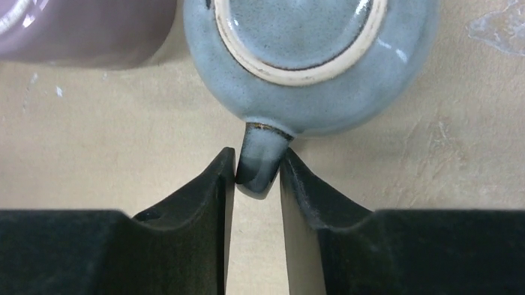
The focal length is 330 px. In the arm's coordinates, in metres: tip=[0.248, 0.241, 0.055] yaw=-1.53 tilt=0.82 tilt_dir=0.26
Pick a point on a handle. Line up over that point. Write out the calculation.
Handle: pixel (267, 141)
Where the gripper would land: (257, 153)
Offset right in the image: about 0.010 m
Offset up in the image: about 0.011 m
Image right, in the arm's axes = (cos(yaw), sin(yaw)) = (cos(-1.53), sin(-1.53)) = (0.041, -0.999)
Image up, in the arm's axes = (-sin(yaw), cos(yaw)) = (0.999, 0.041)
Move = offset right * image right + offset up * image up = 0.010 * (0.041, -0.999) + 0.011 * (0.999, 0.041) = (0.011, -0.010) m
New position = tip + move = (0.248, 0.241) + (0.011, -0.010) = (0.259, 0.231) m
Length of the move = sqrt(0.011^2 + (-0.010)^2) = 0.015 m
Lined up before moving (within 0.02 m)? 0.015 < 0.02, so yes
